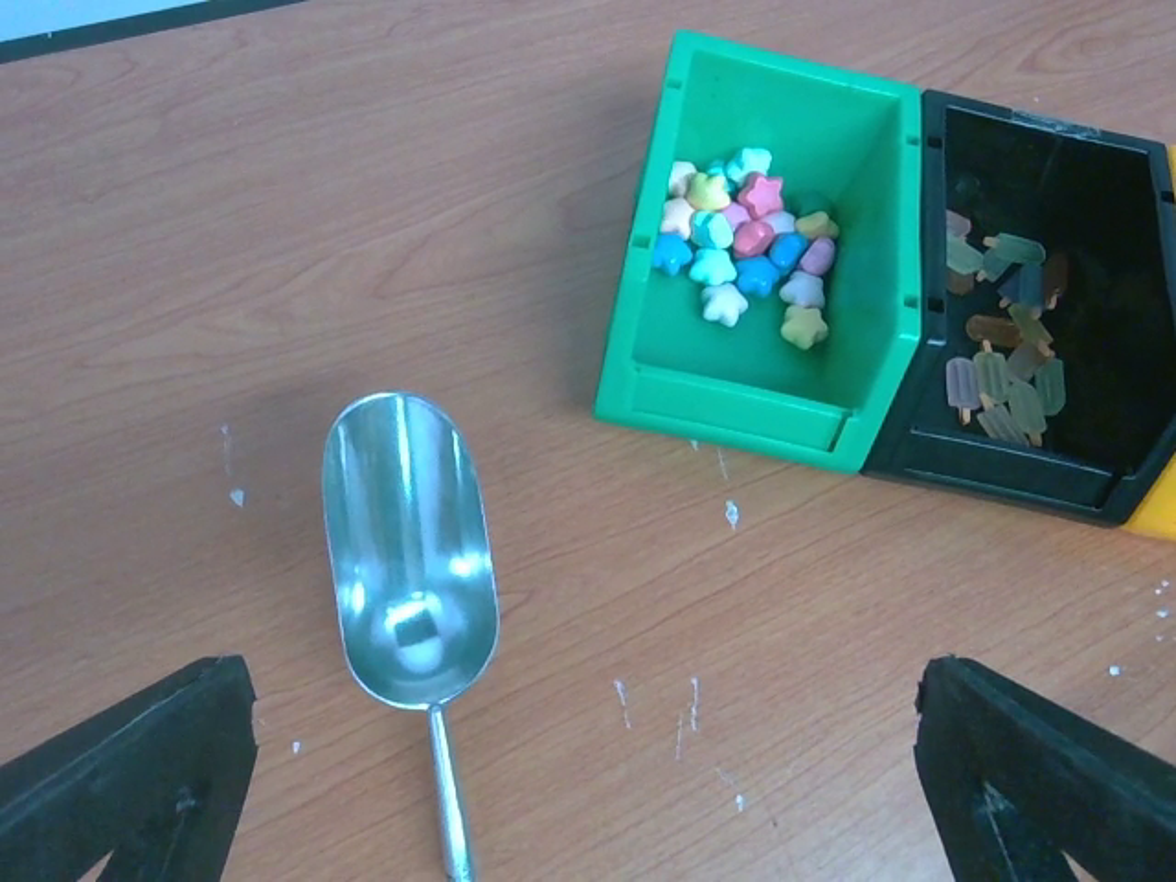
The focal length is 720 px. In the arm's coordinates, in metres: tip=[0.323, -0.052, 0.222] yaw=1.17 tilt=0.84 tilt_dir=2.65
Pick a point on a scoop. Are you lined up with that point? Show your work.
Scoop: at (401, 495)
Spot straight below the gripper: (533, 732)
Error right in the picture ≈ -0.053 m
Error up in the picture ≈ 0.082 m
Picture right, in the arm's axes = (cos(yaw), sin(yaw)) = (cos(1.17), sin(1.17)) = (0.390, 0.921)
Picture up, in the arm's axes = (-sin(yaw), cos(yaw)) = (-0.921, 0.390)
Move = error right × picture right + error up × picture up = -0.053 × (0.390, 0.921) + 0.082 × (-0.921, 0.390) = (-0.096, -0.017) m
Target = tip + move = (0.323, -0.052) + (-0.096, -0.017) = (0.227, -0.069) m
Distance to move = √((-0.096)² + (-0.017)²) = 0.097 m
Lined up (within 0.02 m)? 0.097 ≥ 0.02, so no
